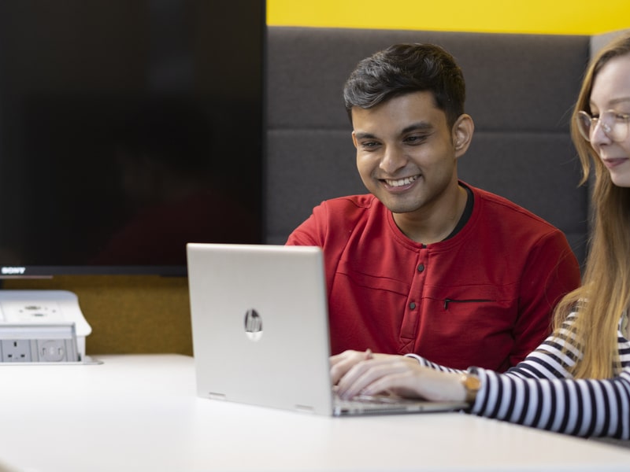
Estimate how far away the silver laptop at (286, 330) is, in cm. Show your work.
Opposite edges: (210, 398), (461, 403)
Physical size ≈ 33.4 cm
Size in the image = √((461 − 210)² + (403 − 398)²) = 251 px
Focal length ≈ 1160 px
Depth = focal length × physical size / size in the image = 1160 × 33.4 / 251 = 154.4 cm
